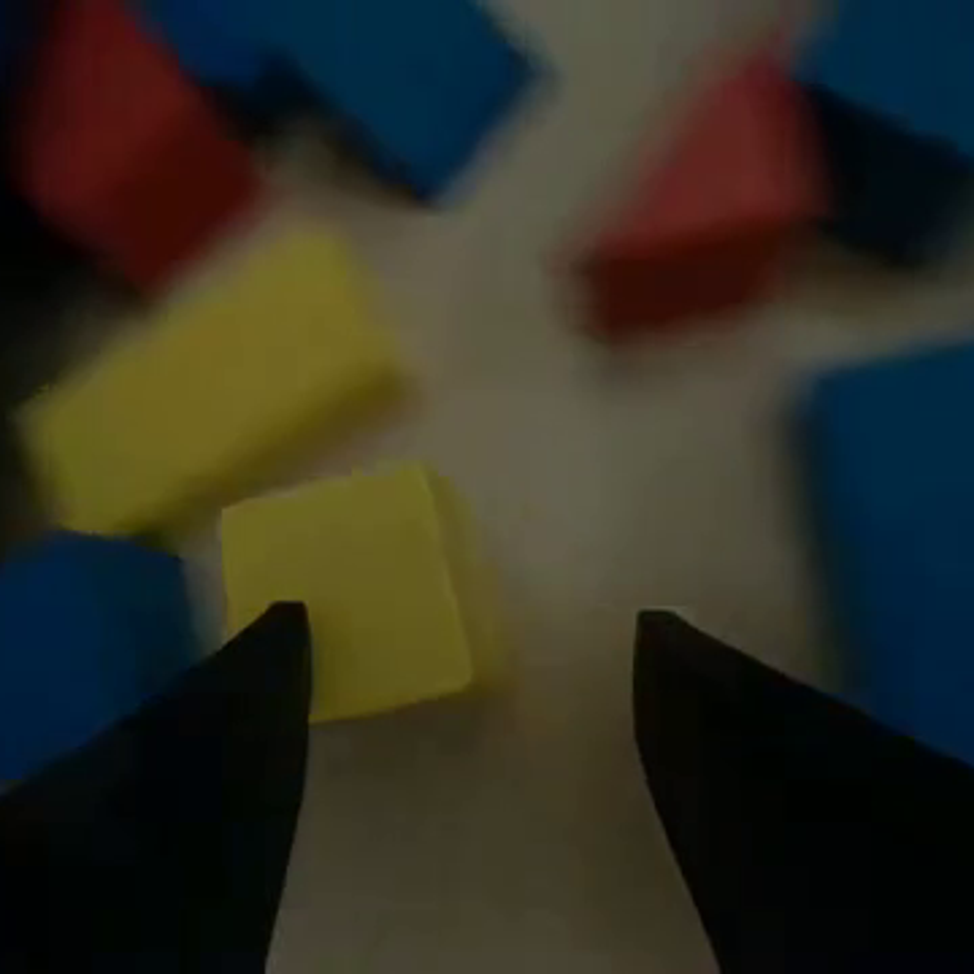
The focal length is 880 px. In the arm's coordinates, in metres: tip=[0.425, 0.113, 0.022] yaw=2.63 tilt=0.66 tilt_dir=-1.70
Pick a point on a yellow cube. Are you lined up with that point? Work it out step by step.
Yellow cube: at (339, 585)
Going straight down, the gripper lands at: (482, 647)
Offset right in the picture ≈ -0.016 m
Offset up in the picture ≈ 0.007 m
Picture right, in the arm's axes = (cos(yaw), sin(yaw)) = (cos(2.63), sin(2.63)) = (-0.872, 0.490)
Picture up, in the arm's axes = (-sin(yaw), cos(yaw)) = (-0.490, -0.872)
Move = offset right * picture right + offset up * picture up = -0.016 * (-0.872, 0.490) + 0.007 * (-0.490, -0.872) = (0.011, -0.014) m
Target = tip + move = (0.425, 0.113) + (0.011, -0.014) = (0.436, 0.099) m
Length of the move = sqrt(0.011^2 + (-0.014)^2) = 0.018 m
Lined up (within 0.02 m)? 0.018 < 0.02, so yes
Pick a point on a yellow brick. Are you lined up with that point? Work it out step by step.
Yellow brick: at (215, 407)
Going straight down, the gripper lands at: (482, 647)
Offset right in the picture ≈ -0.040 m
Offset up in the picture ≈ 0.036 m
Picture right, in the arm's axes = (cos(yaw), sin(yaw)) = (cos(2.63), sin(2.63)) = (-0.872, 0.490)
Picture up, in the arm's axes = (-sin(yaw), cos(yaw)) = (-0.490, -0.872)
Move = offset right * picture right + offset up * picture up = -0.040 * (-0.872, 0.490) + 0.036 * (-0.490, -0.872) = (0.017, -0.051) m
Target = tip + move = (0.425, 0.113) + (0.017, -0.051) = (0.442, 0.062) m
Length of the move = sqrt(0.017^2 + (-0.051)^2) = 0.054 m
Lined up (within 0.02 m)? 0.054 >= 0.02, so no
